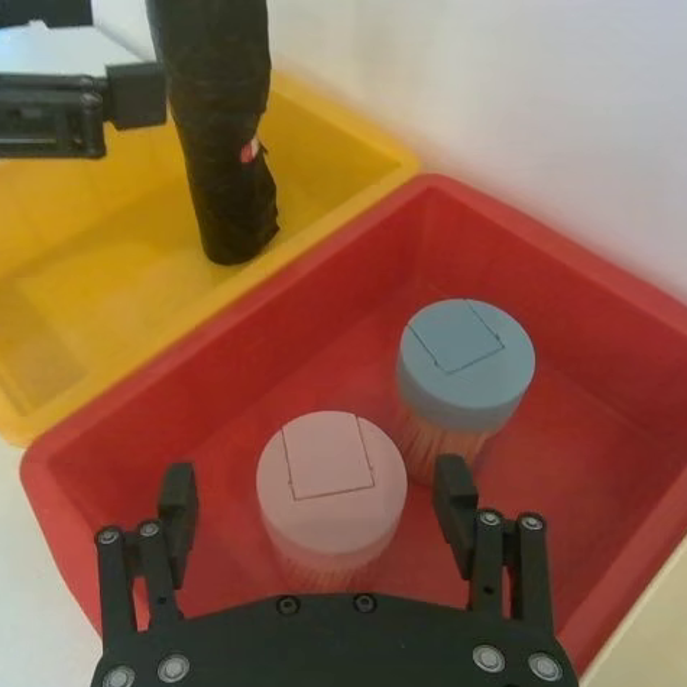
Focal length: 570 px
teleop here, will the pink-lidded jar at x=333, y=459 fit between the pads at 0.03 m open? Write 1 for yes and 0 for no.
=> 0
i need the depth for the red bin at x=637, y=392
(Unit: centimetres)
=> 26.4 cm
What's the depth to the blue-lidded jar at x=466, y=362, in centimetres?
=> 20.7 cm
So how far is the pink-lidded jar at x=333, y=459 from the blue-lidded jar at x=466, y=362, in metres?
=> 0.061 m
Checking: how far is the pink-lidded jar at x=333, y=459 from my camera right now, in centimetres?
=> 19.4 cm
